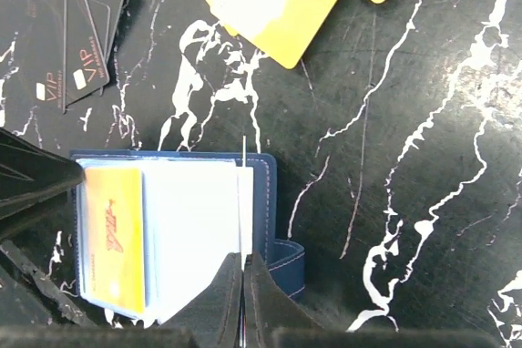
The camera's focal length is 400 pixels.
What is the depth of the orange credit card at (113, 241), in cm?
25.1
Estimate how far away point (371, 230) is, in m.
0.177
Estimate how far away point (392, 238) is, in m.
0.172
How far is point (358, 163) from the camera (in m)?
0.175
